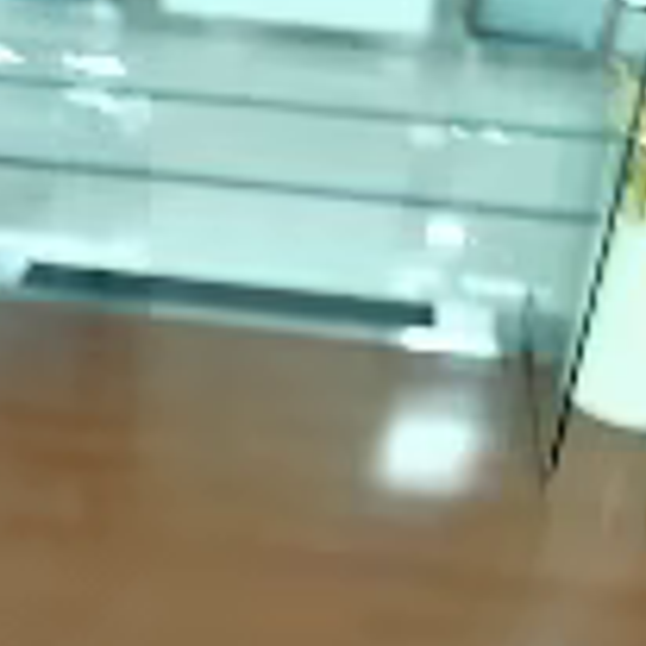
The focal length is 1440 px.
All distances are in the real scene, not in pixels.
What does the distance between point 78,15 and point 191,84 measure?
122 mm

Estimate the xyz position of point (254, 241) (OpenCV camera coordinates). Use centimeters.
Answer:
(-7.0, -8.2, 147.5)

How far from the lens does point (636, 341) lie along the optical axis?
136.6 centimetres

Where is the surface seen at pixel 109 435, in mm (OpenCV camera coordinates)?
(-189, 99, 1268)

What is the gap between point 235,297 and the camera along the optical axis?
1508 millimetres

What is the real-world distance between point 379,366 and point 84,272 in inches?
12.65

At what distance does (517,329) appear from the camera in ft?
4.91

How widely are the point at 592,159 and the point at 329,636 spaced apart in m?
0.57

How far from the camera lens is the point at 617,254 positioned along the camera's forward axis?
1356 mm

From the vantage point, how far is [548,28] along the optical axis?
1.35 metres

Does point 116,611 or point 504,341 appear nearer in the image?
point 116,611

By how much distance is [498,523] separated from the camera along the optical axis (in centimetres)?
122.1

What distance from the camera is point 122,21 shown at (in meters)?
1.37

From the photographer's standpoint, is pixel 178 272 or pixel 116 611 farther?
pixel 178 272

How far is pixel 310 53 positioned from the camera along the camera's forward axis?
54.41 inches

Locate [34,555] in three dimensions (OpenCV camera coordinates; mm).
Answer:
(-227, 181, 1109)

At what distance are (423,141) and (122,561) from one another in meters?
0.53

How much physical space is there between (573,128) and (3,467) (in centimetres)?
61.2

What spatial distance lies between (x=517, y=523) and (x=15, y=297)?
57.0 centimetres

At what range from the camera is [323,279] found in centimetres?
149.0
